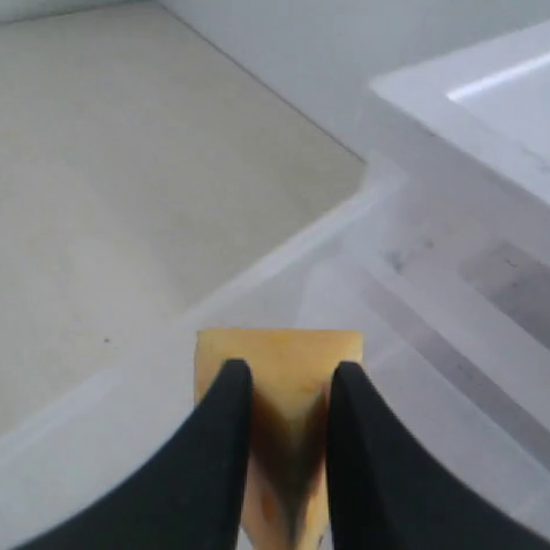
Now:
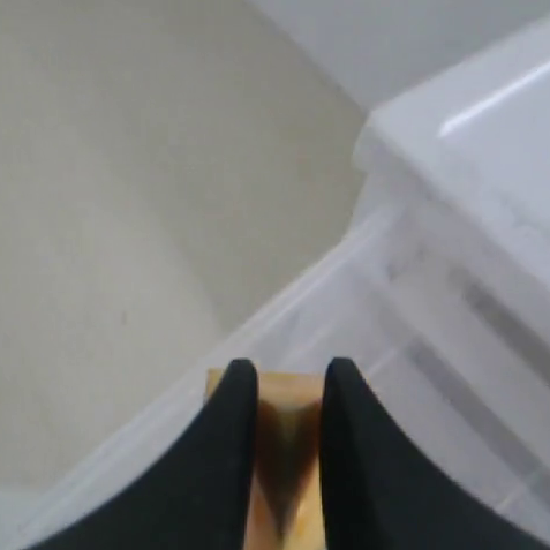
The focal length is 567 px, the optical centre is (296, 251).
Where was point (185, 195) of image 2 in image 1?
[183, 225]
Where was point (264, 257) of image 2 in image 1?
[264, 287]
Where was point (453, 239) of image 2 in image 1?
[469, 191]
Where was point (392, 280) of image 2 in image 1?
[401, 272]
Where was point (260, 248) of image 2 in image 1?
[260, 277]
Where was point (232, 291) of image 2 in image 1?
[230, 320]
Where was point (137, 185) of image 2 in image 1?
[134, 215]
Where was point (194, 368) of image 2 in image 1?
[186, 400]
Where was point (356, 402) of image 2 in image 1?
on the gripper
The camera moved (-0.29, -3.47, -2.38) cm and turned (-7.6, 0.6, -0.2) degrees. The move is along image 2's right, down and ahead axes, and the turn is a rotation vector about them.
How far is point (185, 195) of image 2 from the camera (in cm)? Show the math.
Same point in image 1: (183, 225)
Lens distortion: small
Corrected for the turn = (183, 225) rotated by (7.6, -0.6, 0.2) degrees = (175, 148)
Parallax in y = 148 - 195 = -47 px
Pixels from centre = 148 - 251 = -103 px
Depth = (focal length * move down - pixels from centre * move ahead) / parallax = (567 * (-3.47) - (-103) * (-2.38)) / (-47) = (-1967.49 - 245.14) / (-47) = -2212.63 / (-47) = 47.1 cm
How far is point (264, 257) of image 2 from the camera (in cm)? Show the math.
Same point in image 1: (264, 287)
Lens distortion: small
Corrected for the turn = (264, 287) rotated by (7.6, -0.6, 0.2) degrees = (258, 212)
Parallax in y = 212 - 257 = -45 px
Pixels from centre = 212 - 251 = -39 px
Depth = (focal length * move down - pixels from centre * move ahead) / parallax = (567 * (-3.47) - (-39) * (-2.38)) / (-45) = (-1967.49 - 92.82) / (-45) = -2060.31 / (-45) = 45.8 cm
